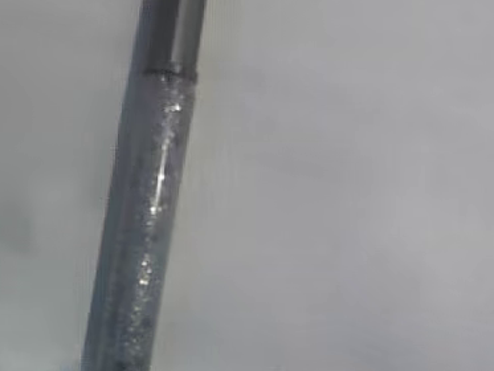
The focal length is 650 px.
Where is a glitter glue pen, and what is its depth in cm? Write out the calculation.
Pixel: (138, 281)
Endpoints: (107, 205), (175, 216)
Apparent span = √((175 - 107)² + (216 - 205)²) = 69 px
Real span ≈ 1.8 cm
Depth = focal length · real span / apparent span = 650 · 1.8 / 69 = 17.0 cm
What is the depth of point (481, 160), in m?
0.175
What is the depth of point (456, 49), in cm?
17.4
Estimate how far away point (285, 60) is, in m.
0.173
